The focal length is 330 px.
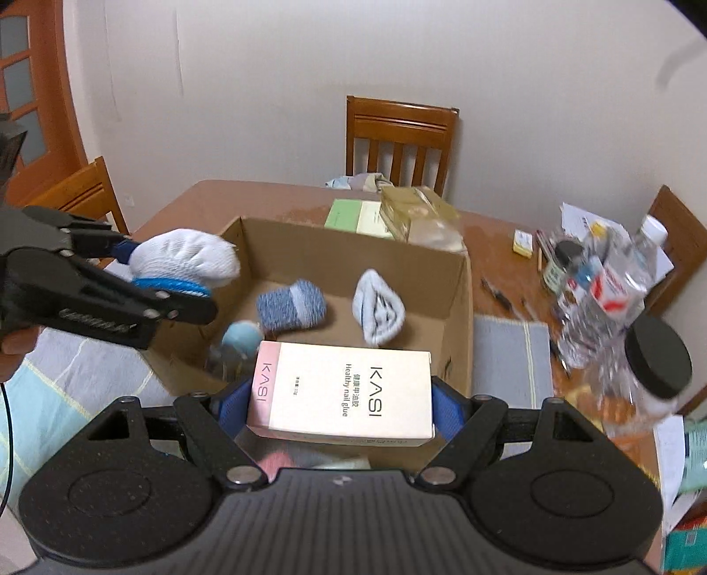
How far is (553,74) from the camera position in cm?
72.8

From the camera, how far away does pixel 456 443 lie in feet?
0.23

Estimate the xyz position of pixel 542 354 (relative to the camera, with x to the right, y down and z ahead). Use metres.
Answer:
(0.267, 0.067, 0.376)

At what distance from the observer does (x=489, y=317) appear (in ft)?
1.39

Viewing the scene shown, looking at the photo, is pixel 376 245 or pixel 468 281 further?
pixel 376 245

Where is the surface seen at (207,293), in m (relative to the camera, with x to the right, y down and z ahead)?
(-0.084, -0.006, 0.195)

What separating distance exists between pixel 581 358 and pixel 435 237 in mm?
275

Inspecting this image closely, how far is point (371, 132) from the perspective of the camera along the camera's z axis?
40.85 inches

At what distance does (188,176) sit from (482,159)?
134.9 cm

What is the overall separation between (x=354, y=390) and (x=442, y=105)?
1.15 m

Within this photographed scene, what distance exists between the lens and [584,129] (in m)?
0.81

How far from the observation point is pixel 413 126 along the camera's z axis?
0.99m

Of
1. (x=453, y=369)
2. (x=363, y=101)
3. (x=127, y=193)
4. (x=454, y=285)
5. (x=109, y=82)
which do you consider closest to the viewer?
(x=453, y=369)

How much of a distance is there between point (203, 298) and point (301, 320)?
0.21 meters

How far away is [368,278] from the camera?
1.249ft

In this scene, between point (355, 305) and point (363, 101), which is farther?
point (363, 101)

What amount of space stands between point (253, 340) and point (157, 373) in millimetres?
111

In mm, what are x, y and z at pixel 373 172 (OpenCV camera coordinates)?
(115, -479, 1134)

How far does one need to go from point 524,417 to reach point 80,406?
45.6cm

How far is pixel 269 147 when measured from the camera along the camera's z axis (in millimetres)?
1244

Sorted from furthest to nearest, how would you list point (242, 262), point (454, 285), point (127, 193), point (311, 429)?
point (127, 193), point (242, 262), point (454, 285), point (311, 429)

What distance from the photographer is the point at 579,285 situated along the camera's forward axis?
36.8cm

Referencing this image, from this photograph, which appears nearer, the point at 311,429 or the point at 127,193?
the point at 311,429
